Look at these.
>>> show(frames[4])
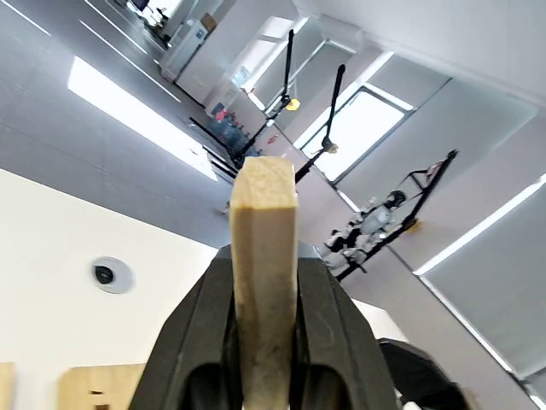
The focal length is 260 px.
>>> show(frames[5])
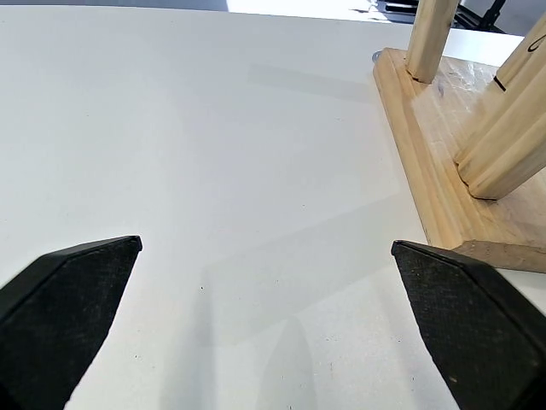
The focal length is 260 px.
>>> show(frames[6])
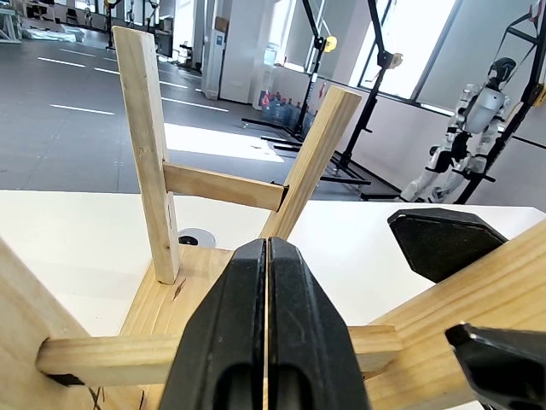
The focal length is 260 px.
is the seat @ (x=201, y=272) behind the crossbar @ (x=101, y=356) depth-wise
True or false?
True.
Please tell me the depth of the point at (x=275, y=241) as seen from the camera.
Relative to the camera, the point at (x=275, y=241) sits at a depth of 9.1cm.
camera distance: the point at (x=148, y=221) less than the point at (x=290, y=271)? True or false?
False.
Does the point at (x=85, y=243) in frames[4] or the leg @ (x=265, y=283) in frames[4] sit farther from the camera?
Comparing the leg @ (x=265, y=283) in frames[4] and the point at (x=85, y=243) in frames[4], the more distant object is the point at (x=85, y=243) in frames[4].
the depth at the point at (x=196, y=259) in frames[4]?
Along the camera's viewing axis, the point at (x=196, y=259) in frames[4] is 51.0cm out.
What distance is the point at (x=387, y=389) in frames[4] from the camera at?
Relative to the camera, the point at (x=387, y=389) in frames[4] sits at a depth of 4.8cm.
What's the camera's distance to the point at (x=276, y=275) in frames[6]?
Seen from the camera, the point at (x=276, y=275) in frames[6] lies at a depth of 7.1cm.
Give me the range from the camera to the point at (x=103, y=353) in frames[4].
Measured from the camera, the point at (x=103, y=353) in frames[4] is 28.1cm away.
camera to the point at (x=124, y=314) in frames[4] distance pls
The distance between the lens and the point at (x=124, y=314) in frames[4] is 32.9cm.
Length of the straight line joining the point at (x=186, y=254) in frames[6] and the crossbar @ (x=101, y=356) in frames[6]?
The point at (x=186, y=254) in frames[6] and the crossbar @ (x=101, y=356) in frames[6] are 24.6cm apart.
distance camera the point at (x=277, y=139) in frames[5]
The distance between the lens and the point at (x=277, y=139) in frames[5] is 20.9cm.
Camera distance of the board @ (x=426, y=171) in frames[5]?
From where the picture was taken, the board @ (x=426, y=171) in frames[5] is about 17.2cm away.
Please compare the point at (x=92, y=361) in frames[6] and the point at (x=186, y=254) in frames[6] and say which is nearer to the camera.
Of the point at (x=92, y=361) in frames[6] and the point at (x=186, y=254) in frames[6], the lower depth value goes to the point at (x=92, y=361) in frames[6].
